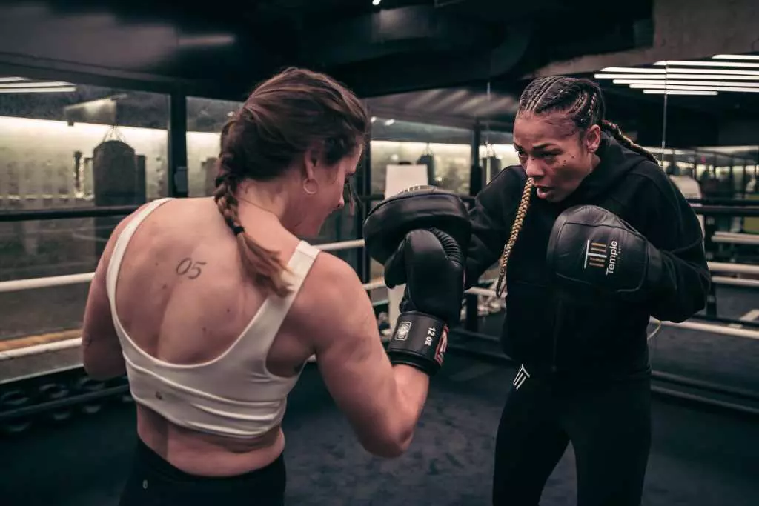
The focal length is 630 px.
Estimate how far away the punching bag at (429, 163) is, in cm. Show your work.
Endpoints: (426, 143), (428, 184)
Real size ~ 34.5 cm
Size in the image = sqrt((428 - 426)**2 + (184 - 143)**2) = 41 px
Distance = focal length * real size / size in the image = 630 * 34.5 / 41 = 530.1 cm
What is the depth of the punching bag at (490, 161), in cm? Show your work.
Endpoints: (487, 142), (489, 182)
Real size ~ 28.3 cm
Size in the image = sqrt((489 - 487)**2 + (182 - 142)**2) = 40 px
Distance = focal length * real size / size in the image = 630 * 28.3 / 40 = 445.7 cm
